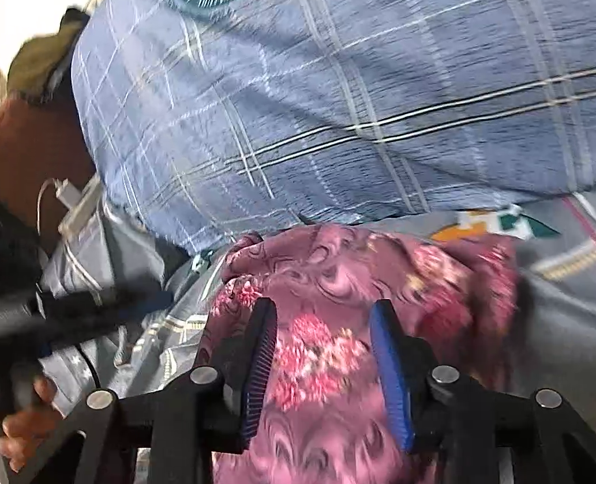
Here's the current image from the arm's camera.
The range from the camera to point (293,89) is 30.3 centimeters.
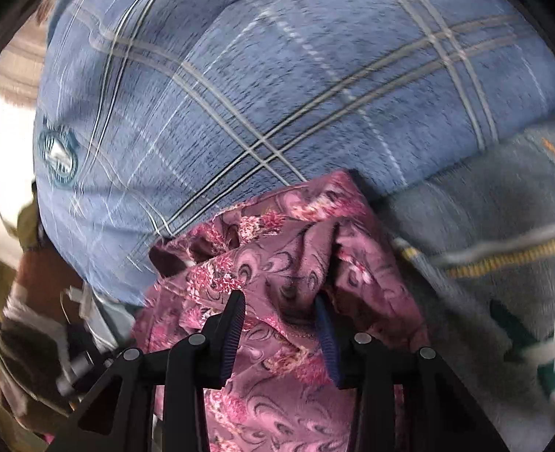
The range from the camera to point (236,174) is 17.7 centimeters.
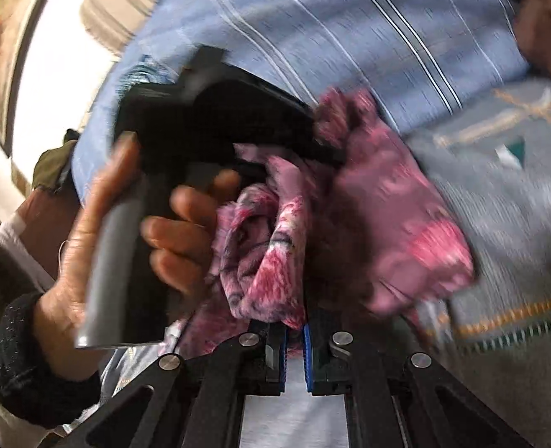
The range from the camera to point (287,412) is 11.7 centimeters.
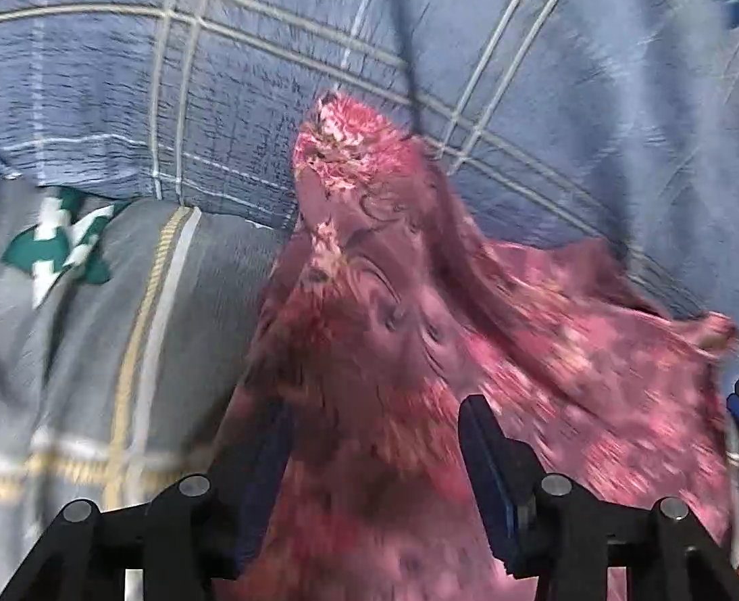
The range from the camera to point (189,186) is 20.8 centimeters.
